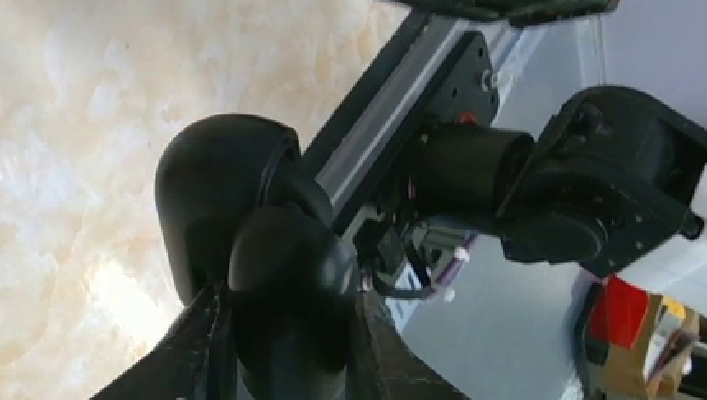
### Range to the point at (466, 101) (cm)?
47.2 cm

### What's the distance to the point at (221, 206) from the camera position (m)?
0.125 m

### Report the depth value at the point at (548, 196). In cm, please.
35.7 cm

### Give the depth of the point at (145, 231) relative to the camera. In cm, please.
28.0 cm

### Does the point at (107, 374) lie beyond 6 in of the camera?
Yes

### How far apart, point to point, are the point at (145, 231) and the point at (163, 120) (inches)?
1.8 in

